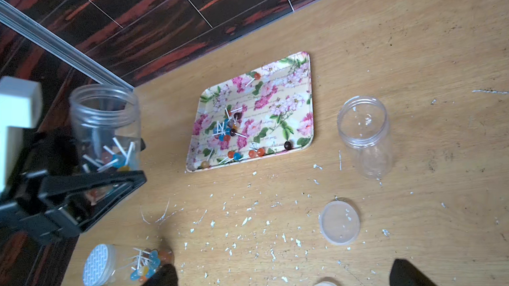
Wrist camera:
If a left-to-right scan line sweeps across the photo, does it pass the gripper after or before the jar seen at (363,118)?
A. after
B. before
B. before
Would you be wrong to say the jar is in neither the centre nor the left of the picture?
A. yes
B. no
B. no
